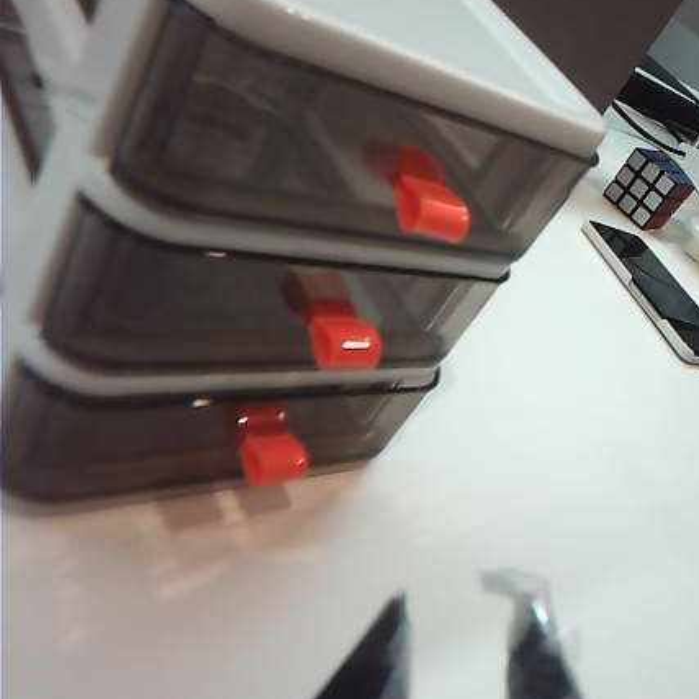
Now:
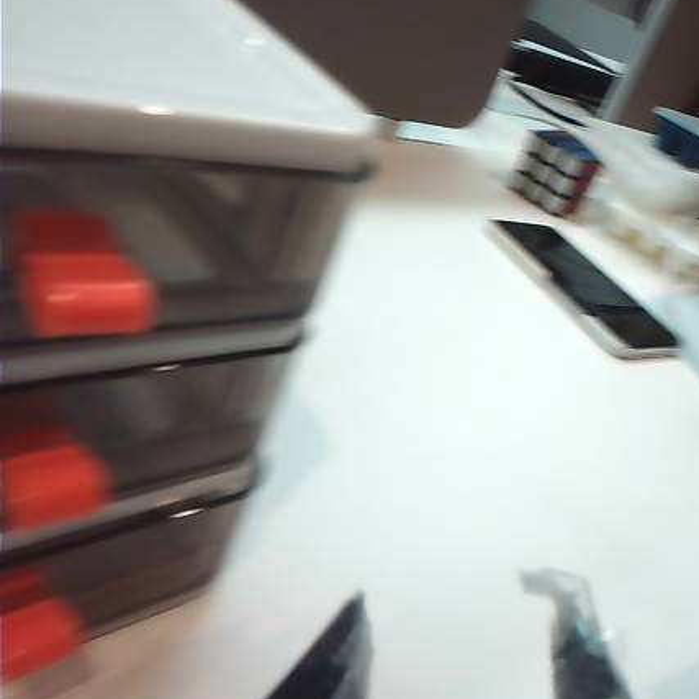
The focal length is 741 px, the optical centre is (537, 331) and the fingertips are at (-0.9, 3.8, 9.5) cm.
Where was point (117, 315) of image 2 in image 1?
[447, 228]
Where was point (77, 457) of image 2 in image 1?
[367, 328]
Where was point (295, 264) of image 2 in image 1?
[522, 216]
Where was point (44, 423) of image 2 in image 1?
[338, 295]
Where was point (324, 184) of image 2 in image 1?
[562, 162]
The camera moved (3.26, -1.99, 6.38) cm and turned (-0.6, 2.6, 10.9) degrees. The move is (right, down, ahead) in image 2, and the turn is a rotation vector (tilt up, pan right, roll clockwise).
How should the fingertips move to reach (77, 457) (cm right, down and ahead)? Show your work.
In image 1: (367, 328)
Lens distortion: small
Without the rotation = (367, 328) rotated by (0.6, -2.6, -10.9) degrees = (333, 356)
Shift in x = 333 - 77 = 256 px
Pixels from centre = 333 - 537 = -204 px
Depth = (focal length · move right - pixels from centre · move ahead) / shift = (741 · 3.26 - (-204) · 6.38) / 256 = (2415.66 - (-1301.52)) / 256 = 3717.18 / 256 = 14.5 cm
Right of the camera = (x - centre x) · depth / focal length = (77 - 537) · 14.5 / 741 = -9.0 cm
Down from the camera = (y - centre y) · depth / focal length = (457 - 331) · 14.5 / 741 = 2.5 cm
From the fingertips = (right, down, depth) - fingertips = (-9.0, 2.5, 14.5) - (-0.9, 3.8, 9.5) = (-8.1, -1.3, 5.0) cm
Between the fingers? no
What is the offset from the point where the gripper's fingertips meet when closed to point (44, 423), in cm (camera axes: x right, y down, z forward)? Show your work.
In image 1: (338, 295)
Lens distortion: small
Without the rotation = (338, 295) rotated by (0.6, -2.6, -10.9) degrees = (298, 329)
Shift in x = 298 - 44 = 254 px
Pixels from centre = 298 - 537 = -239 px
Depth = (focal length · move right - pixels from centre · move ahead) / shift = (741 · 3.26 - (-239) · 6.38) / 254 = (2415.66 - (-1524.82)) / 254 = 3940.48 / 254 = 15.5 cm
Right of the camera = (x - centre x) · depth / focal length = (44 - 537) · 15.5 / 741 = -10.3 cm
Down from the camera = (y - centre y) · depth / focal length = (423 - 331) · 15.5 / 741 = 1.9 cm
From the fingertips = (right, down, depth) - fingertips = (-10.3, 1.9, 15.5) - (-0.9, 3.8, 9.5) = (-9.4, -1.9, 6.0) cm
Between the fingers? no
